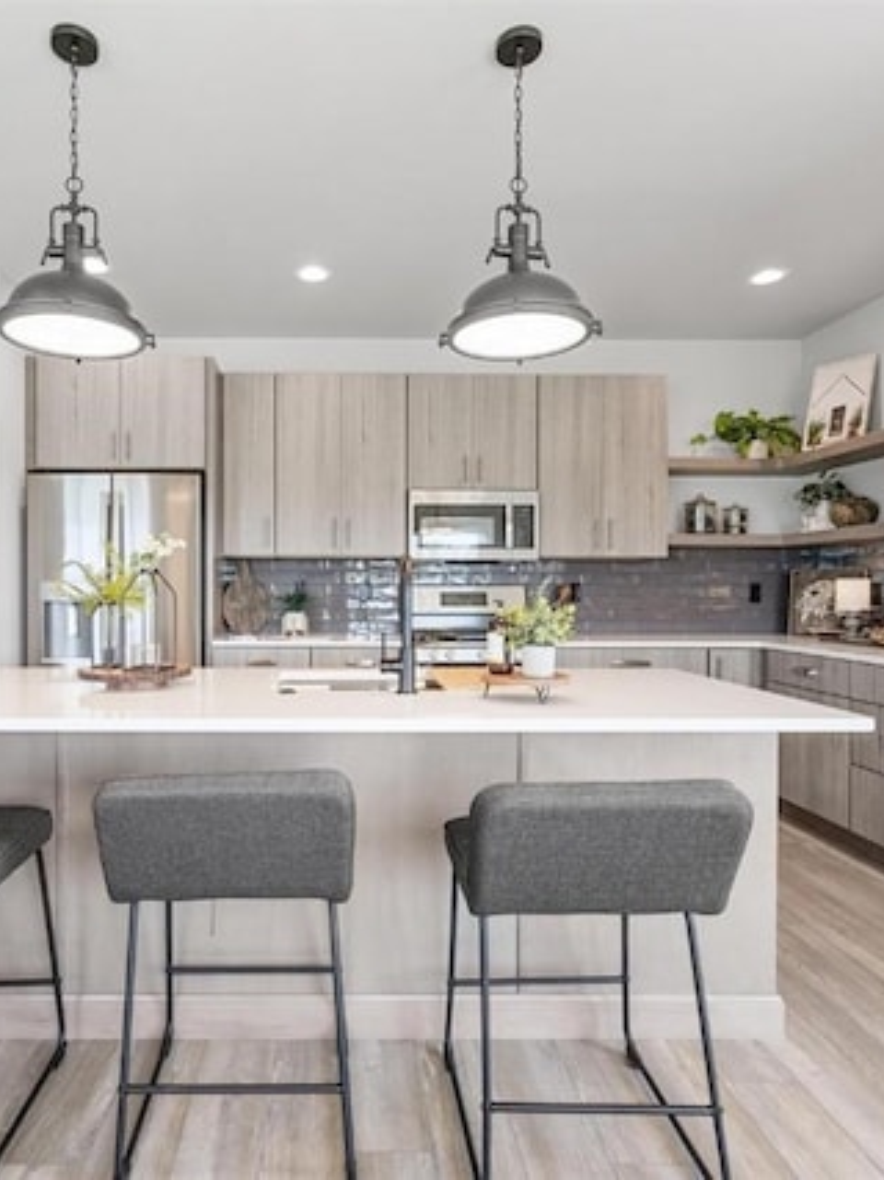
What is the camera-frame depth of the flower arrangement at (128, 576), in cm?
220.5
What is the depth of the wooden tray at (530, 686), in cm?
206.6
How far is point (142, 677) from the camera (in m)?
2.189
